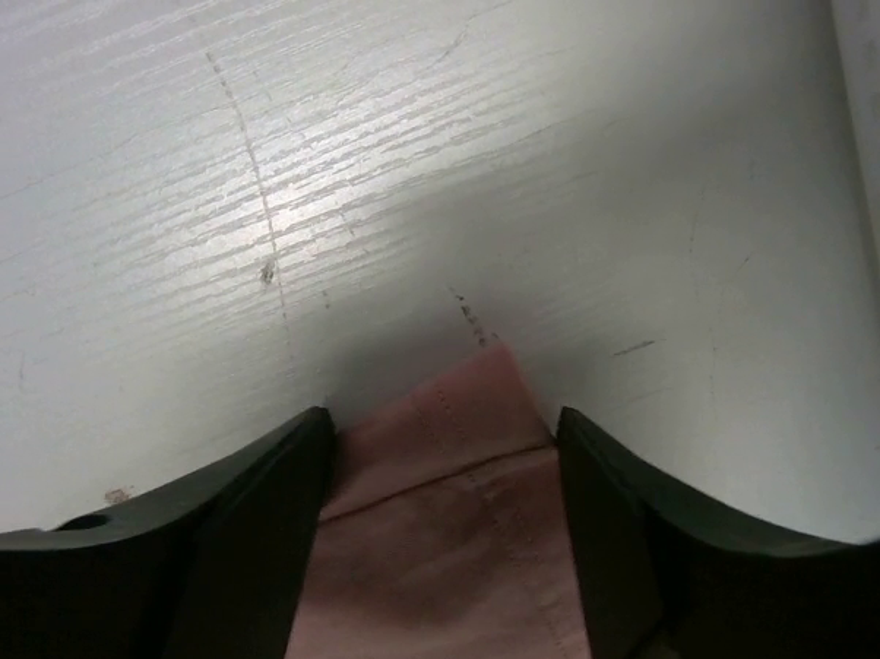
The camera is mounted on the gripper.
The pink cloth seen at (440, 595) is at a depth of 16.4 cm.
